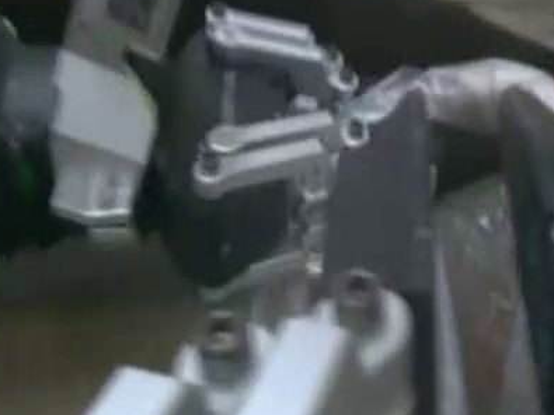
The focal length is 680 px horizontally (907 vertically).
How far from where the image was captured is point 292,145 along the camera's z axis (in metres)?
0.292

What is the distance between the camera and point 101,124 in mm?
269

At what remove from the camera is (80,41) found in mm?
267

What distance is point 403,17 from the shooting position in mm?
591

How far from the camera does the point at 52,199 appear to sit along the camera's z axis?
0.894 ft

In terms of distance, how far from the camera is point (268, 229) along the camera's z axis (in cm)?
29.6
